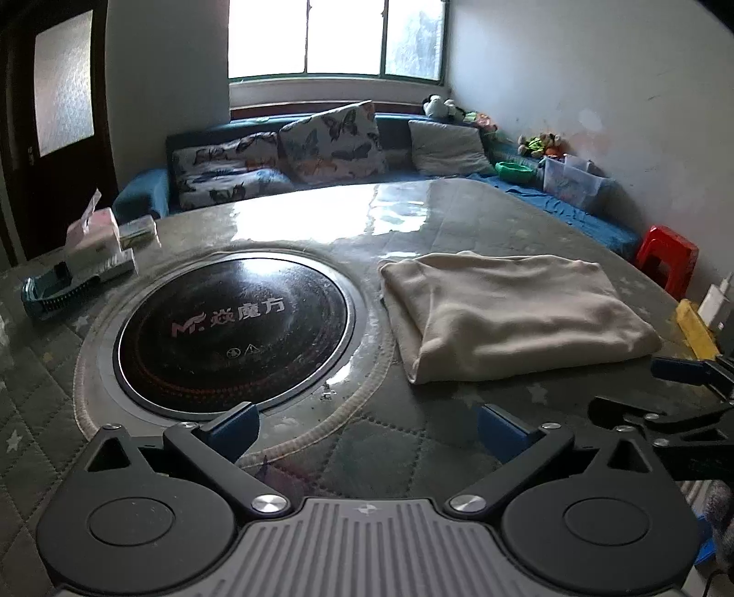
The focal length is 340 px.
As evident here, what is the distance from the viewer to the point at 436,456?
19.8 centimetres

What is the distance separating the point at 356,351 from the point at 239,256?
0.230 m

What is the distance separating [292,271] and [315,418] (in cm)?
20.5

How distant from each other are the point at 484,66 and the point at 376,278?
3.037 metres

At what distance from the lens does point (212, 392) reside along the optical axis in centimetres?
23.2

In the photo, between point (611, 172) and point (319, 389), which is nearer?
point (319, 389)

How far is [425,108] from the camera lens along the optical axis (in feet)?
7.343

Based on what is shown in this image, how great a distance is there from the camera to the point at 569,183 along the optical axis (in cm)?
173.4

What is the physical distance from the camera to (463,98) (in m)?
2.592

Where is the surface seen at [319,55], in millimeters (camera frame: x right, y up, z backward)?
(-419, 2261, -2193)

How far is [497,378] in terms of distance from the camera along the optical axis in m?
0.247

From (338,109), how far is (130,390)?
203.5cm

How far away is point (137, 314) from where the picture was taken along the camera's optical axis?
0.301 metres

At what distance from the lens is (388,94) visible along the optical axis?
8.229ft

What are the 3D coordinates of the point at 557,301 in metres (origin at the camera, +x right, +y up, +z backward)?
(0.188, 0.023, -0.305)

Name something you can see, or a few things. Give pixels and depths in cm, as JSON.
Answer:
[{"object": "black cooktop", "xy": [234, 322], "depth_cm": 30.0}, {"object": "cream garment", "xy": [509, 312], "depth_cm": 28.6}]

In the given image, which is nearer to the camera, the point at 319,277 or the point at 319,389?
the point at 319,389

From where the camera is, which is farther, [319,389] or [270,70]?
[270,70]
